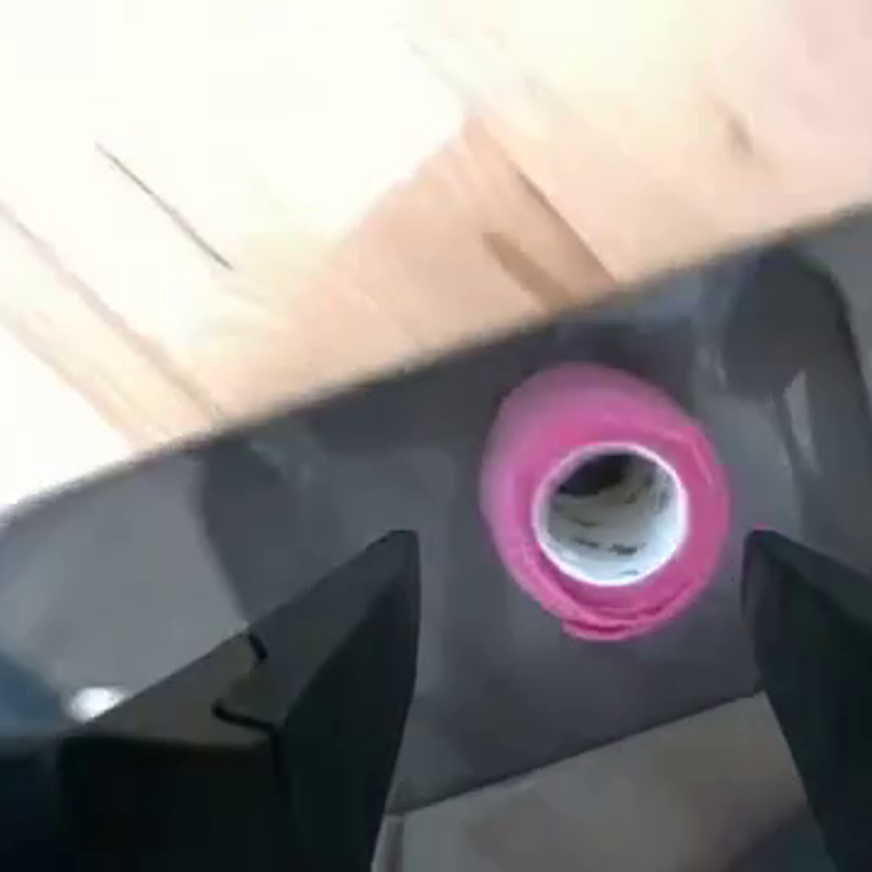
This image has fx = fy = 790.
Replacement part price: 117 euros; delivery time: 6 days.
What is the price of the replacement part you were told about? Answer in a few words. 117 euros
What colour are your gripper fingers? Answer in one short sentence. My gripper fingers are black.
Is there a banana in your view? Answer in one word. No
right shift needed to reach the dark grey container near [306, 512]? nope
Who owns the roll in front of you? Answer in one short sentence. I can't tell from the photo who owns it.
